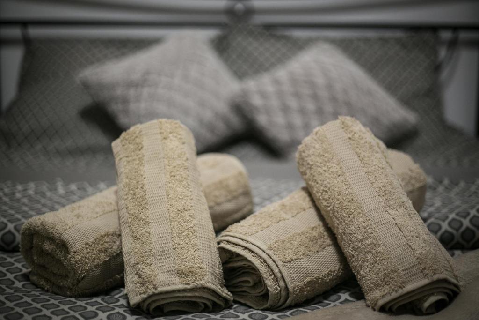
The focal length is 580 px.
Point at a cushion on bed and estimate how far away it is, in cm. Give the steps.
Position in the image: (319, 98)
Edges: (235, 95), (414, 114)
Span in pixels = sqrt((414 - 235)^2 + (114 - 95)^2) = 180 px
Physical span: about 47.0 cm
Depth = focal length * physical span / span in pixels = 580 * 47.0 / 180 = 151.4 cm
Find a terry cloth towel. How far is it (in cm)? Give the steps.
Position in the image: (95, 232)
Edges: (30, 266), (246, 178)
Span in pixels = sqrt((246 - 30)^2 + (266 - 178)^2) = 233 px
Physical span: about 37.4 cm
Depth = focal length * physical span / span in pixels = 580 * 37.4 / 233 = 93.1 cm
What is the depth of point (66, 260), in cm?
89.7
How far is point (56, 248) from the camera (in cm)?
90.9
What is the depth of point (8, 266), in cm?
98.3
